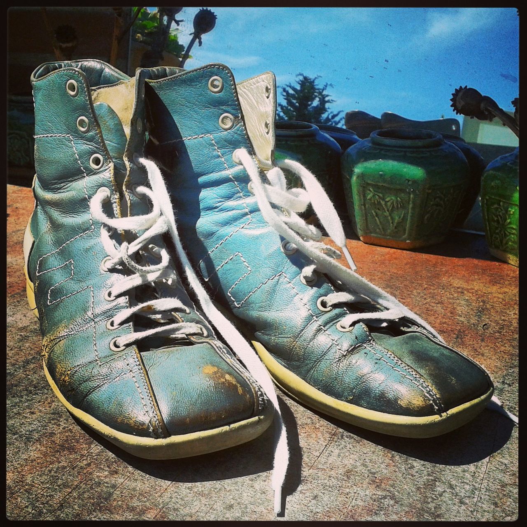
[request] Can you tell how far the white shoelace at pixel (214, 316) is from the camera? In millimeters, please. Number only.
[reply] 489
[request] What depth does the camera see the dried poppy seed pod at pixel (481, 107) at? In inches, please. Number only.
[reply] 30.9
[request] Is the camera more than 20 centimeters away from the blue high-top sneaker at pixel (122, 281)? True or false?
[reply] true
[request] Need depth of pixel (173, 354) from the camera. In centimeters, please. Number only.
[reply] 44.3
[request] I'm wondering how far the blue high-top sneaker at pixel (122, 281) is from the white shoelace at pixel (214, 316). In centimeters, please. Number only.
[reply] 5.3
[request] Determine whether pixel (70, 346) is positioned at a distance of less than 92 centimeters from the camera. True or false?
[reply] true
